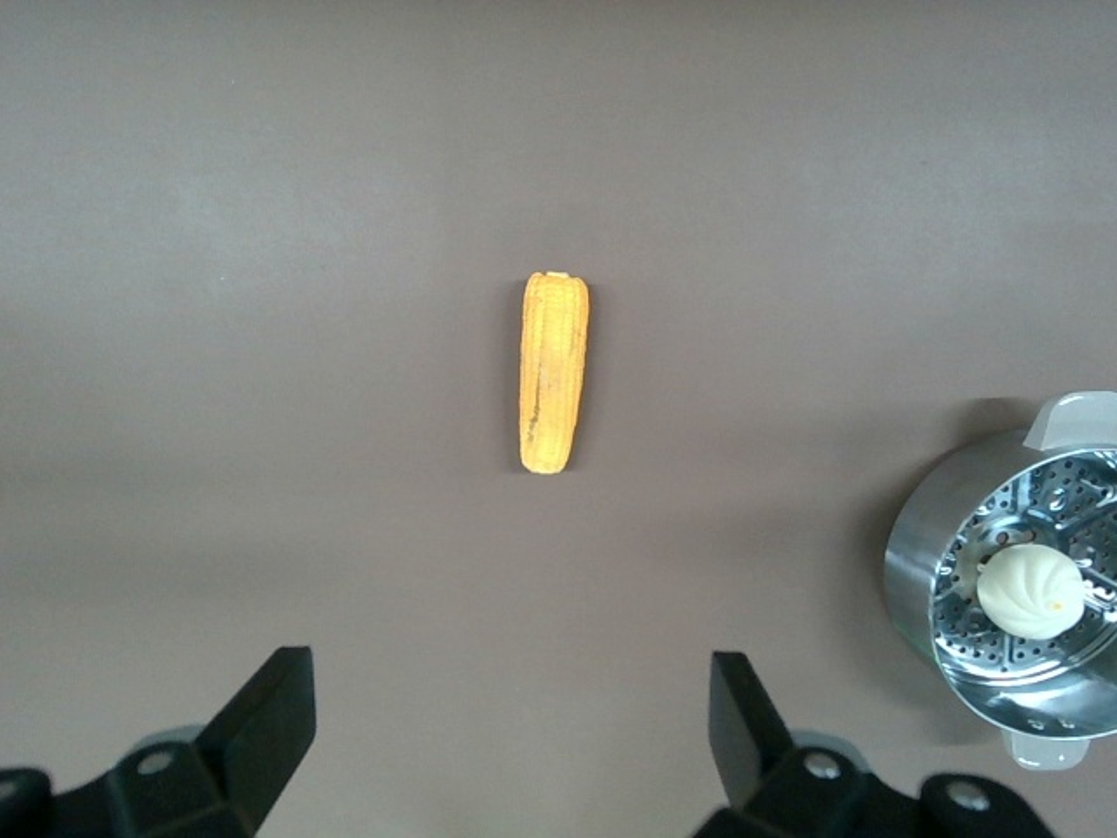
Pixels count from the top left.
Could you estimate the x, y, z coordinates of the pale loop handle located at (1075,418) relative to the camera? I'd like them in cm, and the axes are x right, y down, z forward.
[37.8, -0.3, 49.3]
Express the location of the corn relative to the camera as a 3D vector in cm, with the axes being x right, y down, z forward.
[-0.5, -9.1, 49.7]
